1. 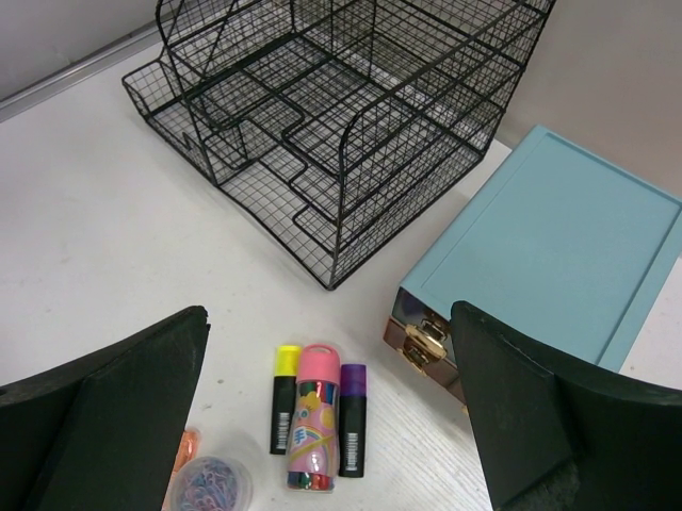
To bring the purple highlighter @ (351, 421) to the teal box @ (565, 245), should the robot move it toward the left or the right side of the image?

Right.

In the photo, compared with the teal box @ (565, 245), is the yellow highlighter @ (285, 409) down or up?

Down.

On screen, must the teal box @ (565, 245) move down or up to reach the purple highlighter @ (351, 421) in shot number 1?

Down.

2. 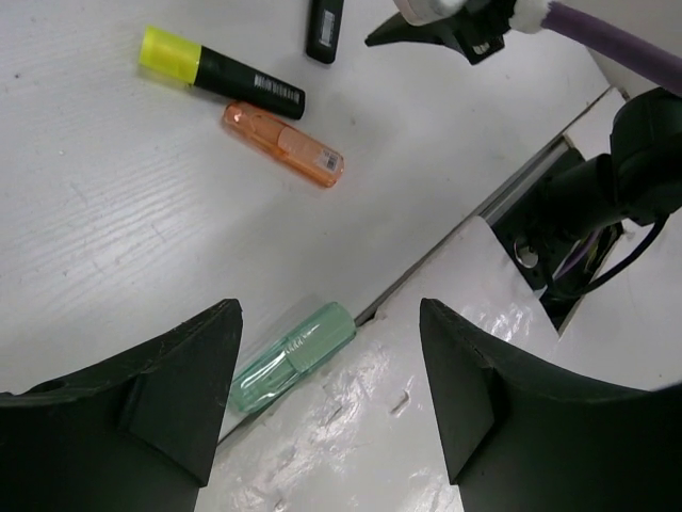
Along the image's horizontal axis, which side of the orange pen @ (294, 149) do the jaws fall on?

Right.

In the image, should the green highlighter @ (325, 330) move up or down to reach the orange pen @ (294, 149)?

Up.

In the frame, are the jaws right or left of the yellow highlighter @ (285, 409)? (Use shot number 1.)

Right.

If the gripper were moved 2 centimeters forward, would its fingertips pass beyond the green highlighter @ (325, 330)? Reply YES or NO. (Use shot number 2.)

NO.

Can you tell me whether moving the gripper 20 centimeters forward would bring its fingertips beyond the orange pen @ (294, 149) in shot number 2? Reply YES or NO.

YES.

